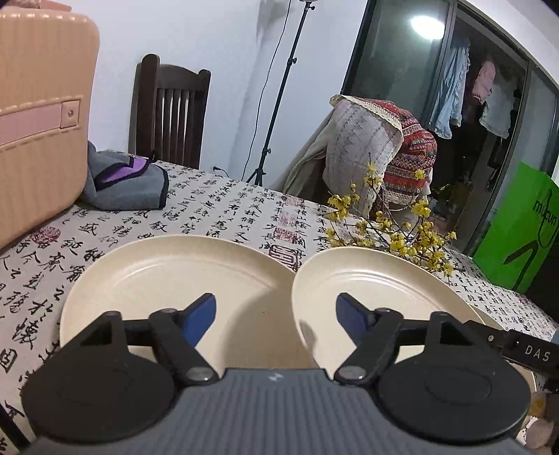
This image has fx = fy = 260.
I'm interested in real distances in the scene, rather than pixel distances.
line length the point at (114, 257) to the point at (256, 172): 1489 millimetres
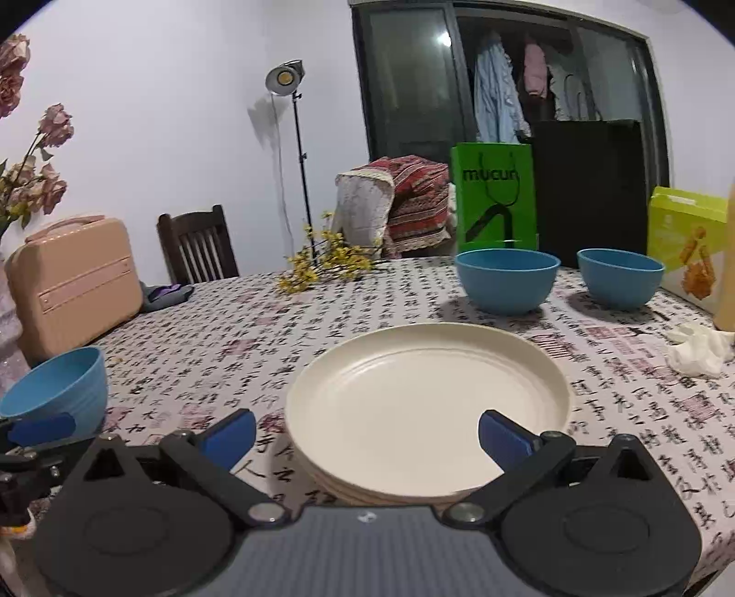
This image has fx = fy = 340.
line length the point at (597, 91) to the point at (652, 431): 2736 millimetres
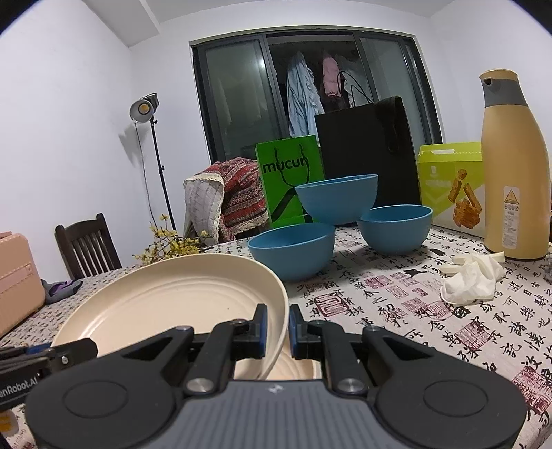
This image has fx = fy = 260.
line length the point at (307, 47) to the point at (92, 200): 2601 millimetres
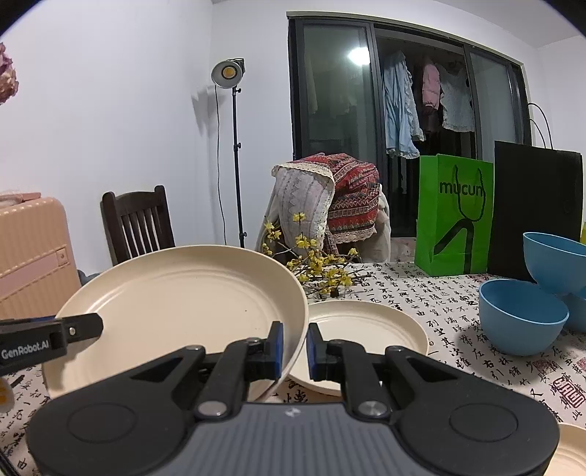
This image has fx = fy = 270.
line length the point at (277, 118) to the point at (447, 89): 2105 millimetres
